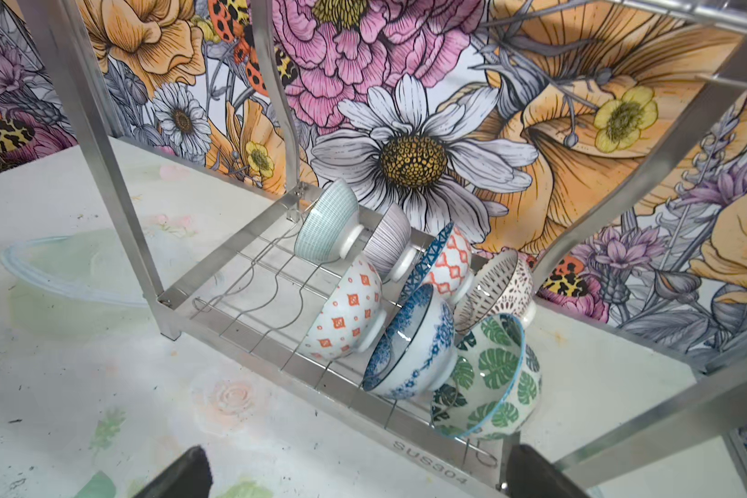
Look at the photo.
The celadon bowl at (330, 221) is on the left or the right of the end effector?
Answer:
Left.
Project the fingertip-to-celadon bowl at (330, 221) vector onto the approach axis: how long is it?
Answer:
~30 cm.
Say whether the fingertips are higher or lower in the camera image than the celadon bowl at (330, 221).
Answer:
Lower.
